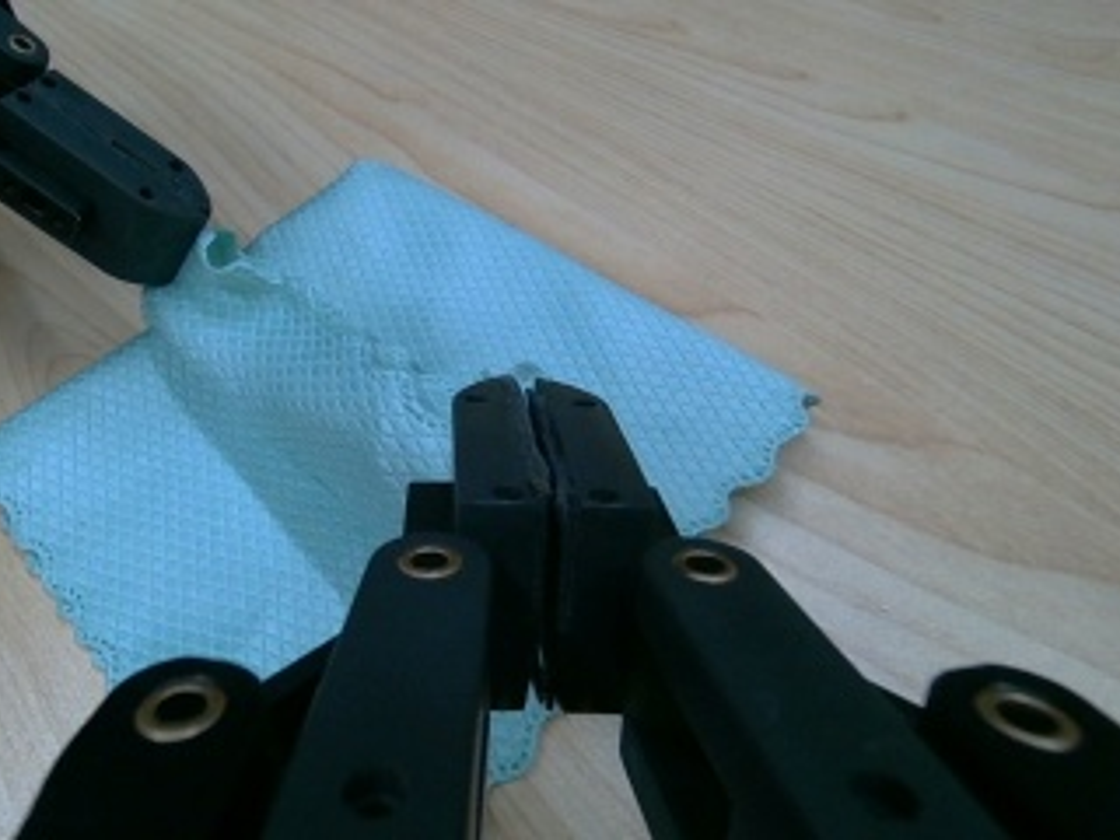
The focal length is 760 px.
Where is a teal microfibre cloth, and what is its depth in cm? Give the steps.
Position in the image: (197, 481)
Endpoints: (5, 521), (653, 306)
Size in pixels = √((653 - 5)² + (521 - 306)²) = 683 px
Real size ≈ 14.7 cm
Distance from the camera = focal length · real size / size in pixels = 760 · 14.7 / 683 = 16.4 cm
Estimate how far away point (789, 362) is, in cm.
16.8
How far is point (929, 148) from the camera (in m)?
0.210
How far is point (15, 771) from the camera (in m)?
0.129
